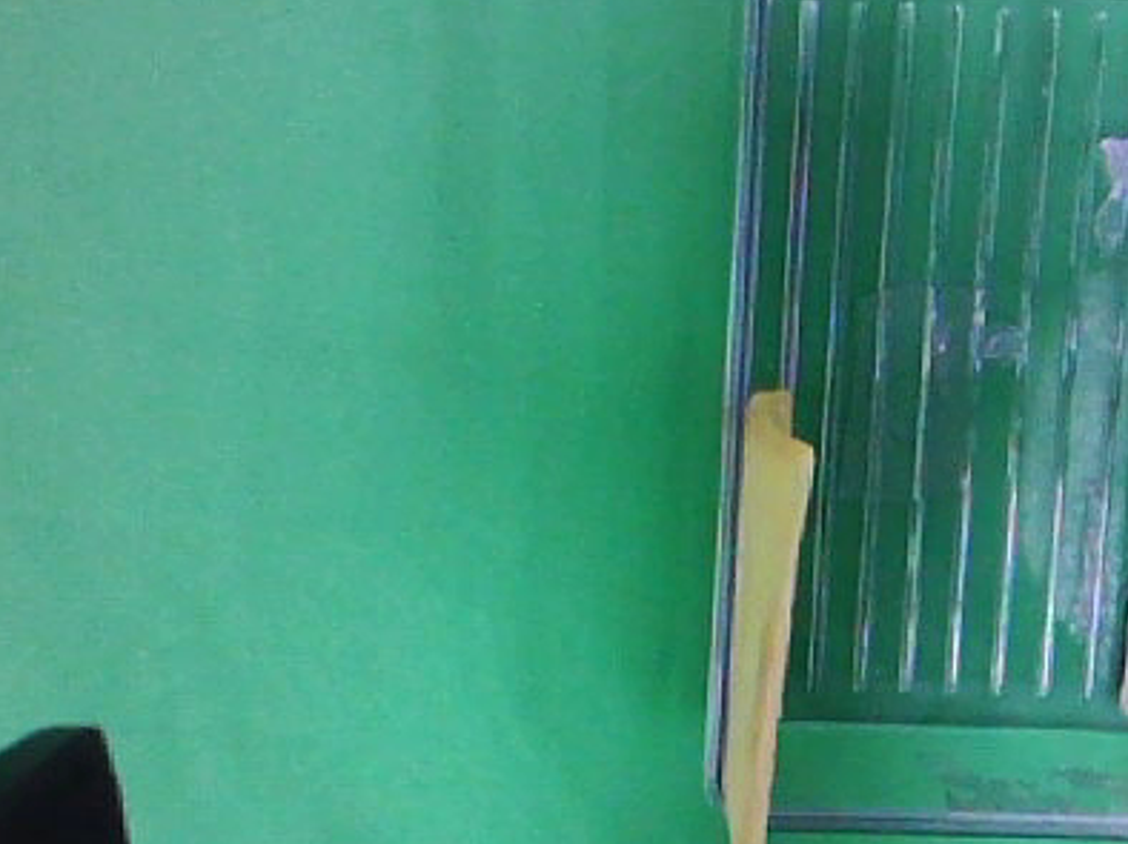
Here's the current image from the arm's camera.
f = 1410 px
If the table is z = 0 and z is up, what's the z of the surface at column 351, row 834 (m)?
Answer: approx. 0.000 m
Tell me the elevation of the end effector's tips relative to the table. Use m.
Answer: approx. 0.210 m
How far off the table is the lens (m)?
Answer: approx. 0.325 m
